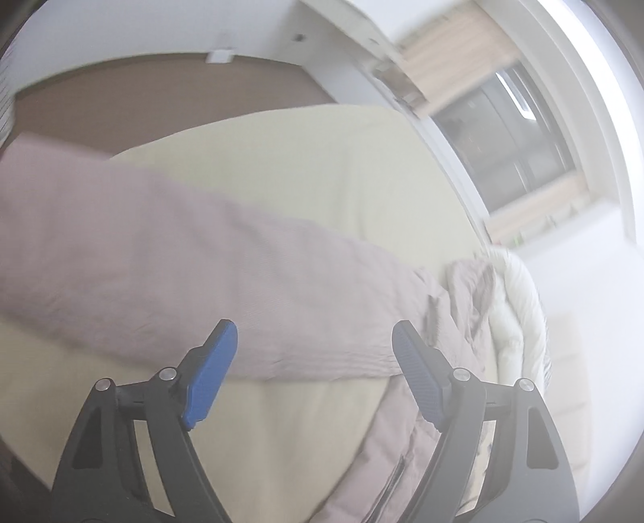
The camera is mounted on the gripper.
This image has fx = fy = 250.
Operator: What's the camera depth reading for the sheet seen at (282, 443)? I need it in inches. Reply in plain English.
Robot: Maybe 5.9 inches.
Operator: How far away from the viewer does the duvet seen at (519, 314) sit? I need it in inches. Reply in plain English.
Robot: 31.5 inches.
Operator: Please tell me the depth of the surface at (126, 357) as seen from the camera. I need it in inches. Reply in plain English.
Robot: Its depth is about 4.3 inches.
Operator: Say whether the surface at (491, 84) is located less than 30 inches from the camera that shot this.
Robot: no
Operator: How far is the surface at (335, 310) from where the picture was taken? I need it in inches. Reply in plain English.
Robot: I'd estimate 8.9 inches.
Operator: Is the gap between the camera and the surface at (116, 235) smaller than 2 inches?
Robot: no
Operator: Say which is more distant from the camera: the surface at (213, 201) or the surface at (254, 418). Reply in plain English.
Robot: The surface at (213, 201), by depth.
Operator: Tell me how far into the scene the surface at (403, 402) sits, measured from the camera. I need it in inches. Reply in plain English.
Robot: Roughly 9.4 inches.
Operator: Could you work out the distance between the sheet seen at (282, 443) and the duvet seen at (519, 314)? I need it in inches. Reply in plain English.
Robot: Straight line: 44.1 inches.
